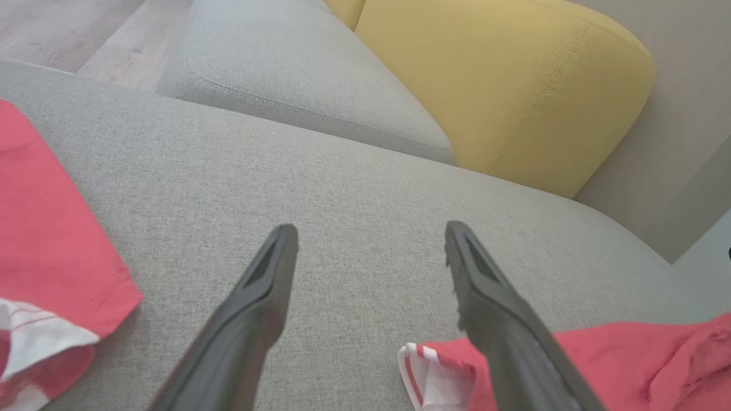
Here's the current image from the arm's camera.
Q: What's the z-distance of point 266,171 from the camera?
A. 326 millimetres B. 192 millimetres C. 554 millimetres
A: A
Q: So which is further, point 396,221 or point 92,301?
A. point 396,221 B. point 92,301
A: A
Q: How far from the camera would you say point 159,1 is?
A. 613 millimetres B. 1939 millimetres C. 345 millimetres D. 1090 millimetres
A: B
Q: distance camera point 557,375
A. 122 millimetres B. 15 millimetres C. 61 millimetres D. 31 millimetres
A: C
